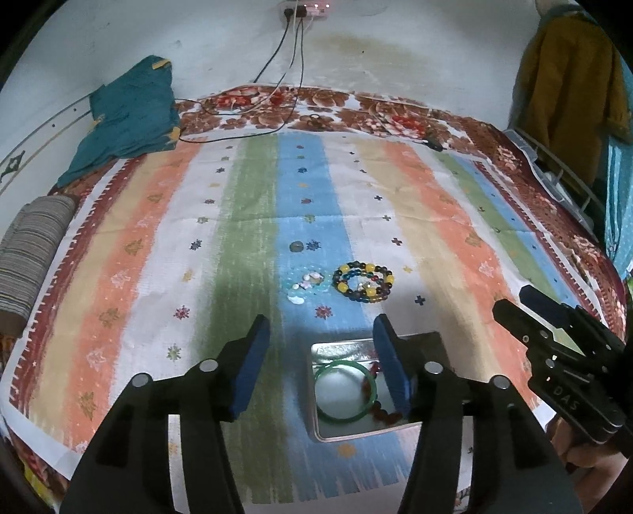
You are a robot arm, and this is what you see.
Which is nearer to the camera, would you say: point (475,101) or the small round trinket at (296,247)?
small round trinket at (296,247)
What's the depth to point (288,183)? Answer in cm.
48.2
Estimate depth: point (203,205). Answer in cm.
41.1
